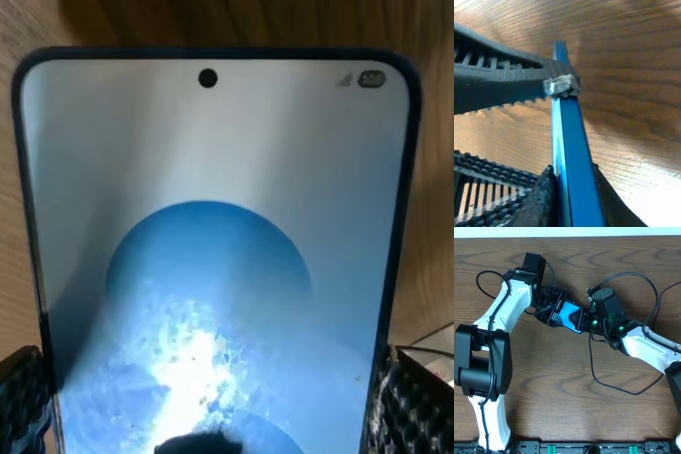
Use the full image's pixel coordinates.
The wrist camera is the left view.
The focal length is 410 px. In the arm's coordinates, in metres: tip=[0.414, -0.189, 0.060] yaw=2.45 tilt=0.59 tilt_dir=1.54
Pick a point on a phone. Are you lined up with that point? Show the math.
Phone: pixel (212, 227)
Going straight down, the gripper lands at: (210, 372)
Gap right in the image ≈ 0.006 m
Gap up in the image ≈ 0.035 m
Image right, in the arm's axes = (cos(yaw), sin(yaw)) = (cos(2.45), sin(2.45)) = (-0.770, 0.638)
Image up, in the arm's axes = (-sin(yaw), cos(yaw)) = (-0.638, -0.770)
Move = gap right × image right + gap up × image up = 0.006 × (-0.770, 0.638) + 0.035 × (-0.638, -0.770) = (-0.027, -0.023) m
Target = tip + move = (0.414, -0.189) + (-0.027, -0.023) = (0.387, -0.212) m
Distance to move = √((-0.027)² + (-0.023)²) = 0.035 m
Lined up (within 0.02 m)? 0.035 ≥ 0.02, so no
